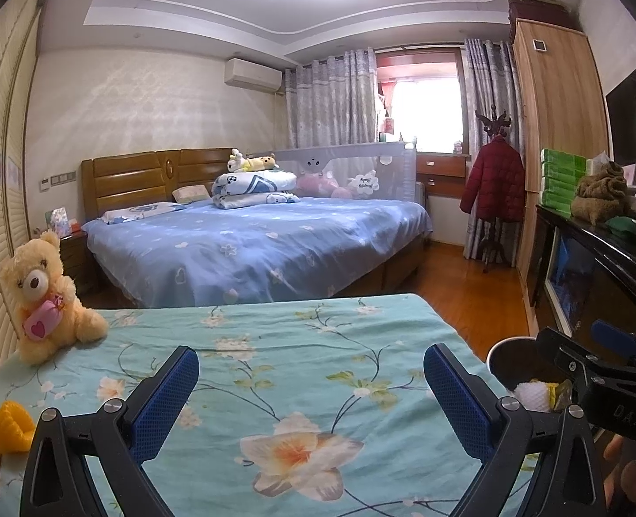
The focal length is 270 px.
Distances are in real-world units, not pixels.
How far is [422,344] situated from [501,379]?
19.4 centimetres

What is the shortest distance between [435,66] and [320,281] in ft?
9.552

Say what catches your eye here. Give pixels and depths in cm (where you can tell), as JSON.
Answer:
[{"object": "large blue bed", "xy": [255, 240], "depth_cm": 71.5}, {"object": "teddy bear", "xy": [45, 293]}, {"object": "bin", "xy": [496, 364], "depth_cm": 35.6}]

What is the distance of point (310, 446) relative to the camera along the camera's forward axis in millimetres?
211

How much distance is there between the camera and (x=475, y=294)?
1.567 metres

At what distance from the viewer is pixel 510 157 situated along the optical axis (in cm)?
165.7

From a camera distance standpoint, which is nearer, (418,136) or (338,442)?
(338,442)

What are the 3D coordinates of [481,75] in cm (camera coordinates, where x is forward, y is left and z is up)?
(172.8, -149.6, 168.0)

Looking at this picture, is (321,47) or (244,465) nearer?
(244,465)

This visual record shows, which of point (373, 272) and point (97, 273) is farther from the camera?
point (97, 273)

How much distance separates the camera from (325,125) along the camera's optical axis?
2.869 m

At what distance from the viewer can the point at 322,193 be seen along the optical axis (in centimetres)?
235.0

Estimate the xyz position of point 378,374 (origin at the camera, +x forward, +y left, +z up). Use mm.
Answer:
(308, -76, -141)

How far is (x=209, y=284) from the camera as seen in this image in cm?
54.1

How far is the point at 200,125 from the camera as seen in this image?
2.370 meters

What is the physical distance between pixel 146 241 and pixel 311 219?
604 mm

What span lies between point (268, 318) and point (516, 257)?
240.8 centimetres

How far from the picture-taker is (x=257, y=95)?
9.402 feet
